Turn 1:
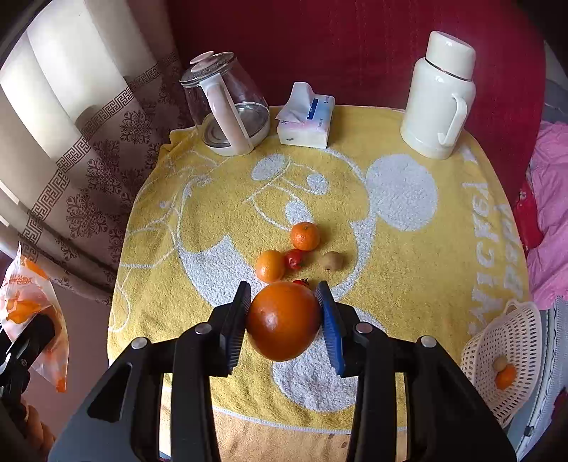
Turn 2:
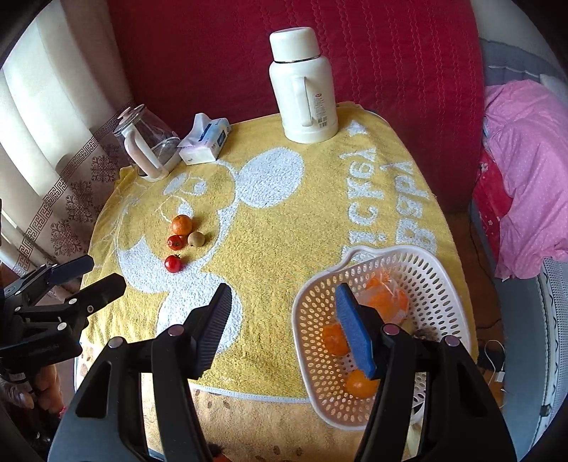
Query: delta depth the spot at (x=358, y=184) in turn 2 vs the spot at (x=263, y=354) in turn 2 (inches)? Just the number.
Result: 4.0
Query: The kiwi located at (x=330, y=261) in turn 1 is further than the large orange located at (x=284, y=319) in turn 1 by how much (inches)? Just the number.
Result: 7.0
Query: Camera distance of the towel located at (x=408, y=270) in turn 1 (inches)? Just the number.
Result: 10.4
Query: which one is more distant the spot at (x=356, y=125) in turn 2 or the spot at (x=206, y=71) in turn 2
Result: spot at (x=206, y=71) in turn 2
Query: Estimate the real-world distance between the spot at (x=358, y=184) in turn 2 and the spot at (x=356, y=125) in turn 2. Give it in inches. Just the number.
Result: 7.5
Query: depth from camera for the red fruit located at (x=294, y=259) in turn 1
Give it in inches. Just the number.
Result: 11.1
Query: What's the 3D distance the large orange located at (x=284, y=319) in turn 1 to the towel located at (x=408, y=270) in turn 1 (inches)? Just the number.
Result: 9.7
